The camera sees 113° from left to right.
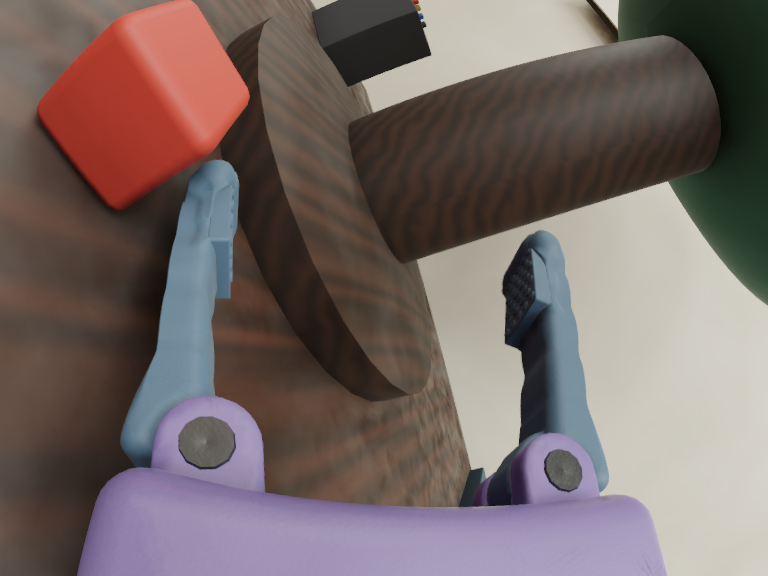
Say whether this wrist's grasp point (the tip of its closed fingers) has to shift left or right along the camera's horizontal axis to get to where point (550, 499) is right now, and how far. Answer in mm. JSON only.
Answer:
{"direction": "right", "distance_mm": 31}

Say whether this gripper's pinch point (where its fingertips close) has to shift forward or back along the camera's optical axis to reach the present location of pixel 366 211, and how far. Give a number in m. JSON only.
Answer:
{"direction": "forward", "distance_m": 0.103}

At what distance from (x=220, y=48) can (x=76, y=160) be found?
5.1cm

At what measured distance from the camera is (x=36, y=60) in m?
0.064

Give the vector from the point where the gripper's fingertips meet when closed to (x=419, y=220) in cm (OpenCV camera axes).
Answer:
(2.3, -2.2, 11.3)

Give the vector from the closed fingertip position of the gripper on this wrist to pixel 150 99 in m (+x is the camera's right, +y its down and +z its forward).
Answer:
(-0.051, -0.020, -0.066)

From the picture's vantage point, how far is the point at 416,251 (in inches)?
10.69

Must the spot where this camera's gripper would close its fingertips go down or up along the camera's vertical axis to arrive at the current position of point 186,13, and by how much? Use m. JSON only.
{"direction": "up", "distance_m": 0.051}

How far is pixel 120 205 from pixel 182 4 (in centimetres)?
5.8

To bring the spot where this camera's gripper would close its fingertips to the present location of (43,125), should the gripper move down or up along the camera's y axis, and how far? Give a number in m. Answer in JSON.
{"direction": "up", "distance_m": 0.020}

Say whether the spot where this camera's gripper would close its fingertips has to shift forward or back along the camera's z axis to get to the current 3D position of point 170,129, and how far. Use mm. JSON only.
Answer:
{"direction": "back", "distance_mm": 60}

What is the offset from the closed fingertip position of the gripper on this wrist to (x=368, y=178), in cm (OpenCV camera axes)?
(-0.9, -4.7, 10.4)

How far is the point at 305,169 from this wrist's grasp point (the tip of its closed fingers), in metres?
0.064

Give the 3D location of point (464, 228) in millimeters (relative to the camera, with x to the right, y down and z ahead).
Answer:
(54, -40, 255)

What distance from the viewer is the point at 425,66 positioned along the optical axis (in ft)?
3.235

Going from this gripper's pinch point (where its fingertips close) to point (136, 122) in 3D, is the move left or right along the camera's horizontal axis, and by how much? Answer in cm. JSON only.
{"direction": "left", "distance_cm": 5.7}

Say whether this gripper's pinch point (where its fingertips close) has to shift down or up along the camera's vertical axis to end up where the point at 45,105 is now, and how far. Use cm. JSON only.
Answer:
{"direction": "up", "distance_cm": 2.4}

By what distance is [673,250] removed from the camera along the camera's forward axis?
72.5 cm

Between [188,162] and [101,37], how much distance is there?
0.038 metres

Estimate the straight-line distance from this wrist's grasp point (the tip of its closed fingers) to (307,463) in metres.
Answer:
0.102
